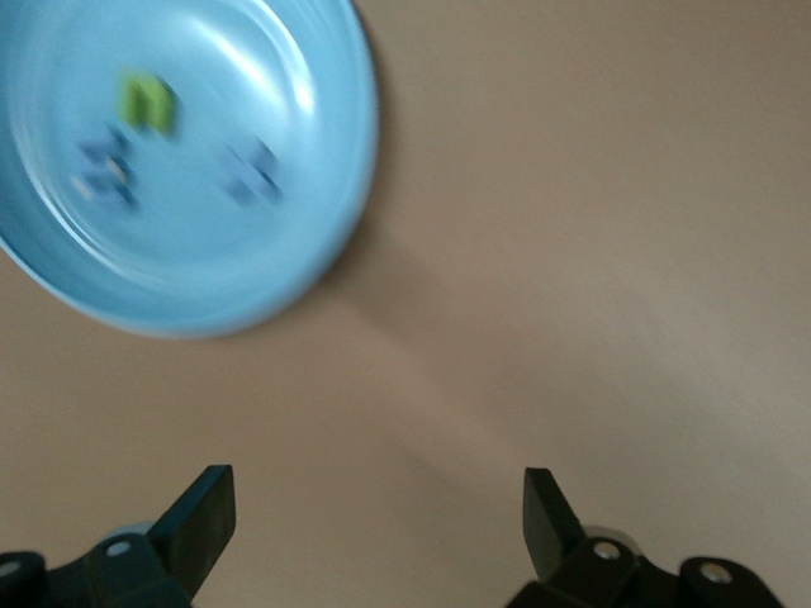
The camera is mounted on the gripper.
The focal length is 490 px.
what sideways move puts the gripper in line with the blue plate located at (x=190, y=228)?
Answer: Close to 0.098 meters left.
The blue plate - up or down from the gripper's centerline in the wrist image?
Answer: Up, in the camera frame.
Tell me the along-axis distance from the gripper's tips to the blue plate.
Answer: 0.086 meters along the approach axis.
